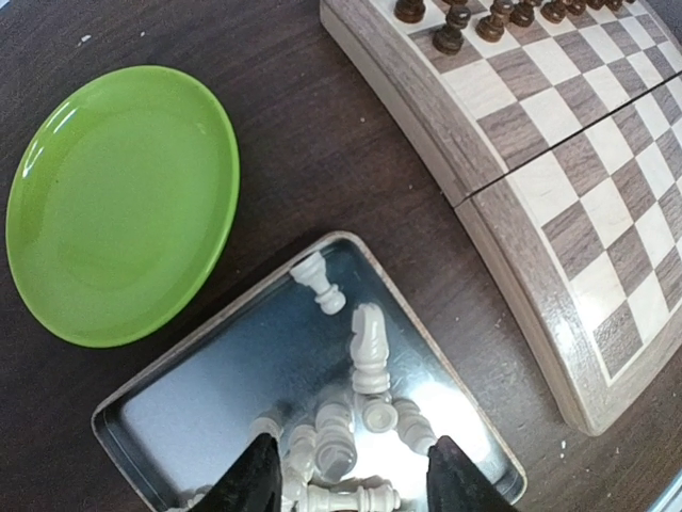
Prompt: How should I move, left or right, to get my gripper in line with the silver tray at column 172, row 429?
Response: Left.

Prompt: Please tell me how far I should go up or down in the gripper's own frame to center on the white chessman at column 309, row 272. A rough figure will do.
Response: 0.02m up.

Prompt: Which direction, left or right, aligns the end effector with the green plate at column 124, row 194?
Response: Left.

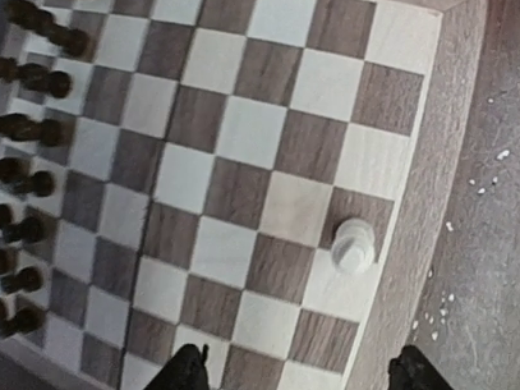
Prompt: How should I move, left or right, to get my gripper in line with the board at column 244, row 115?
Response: Left.

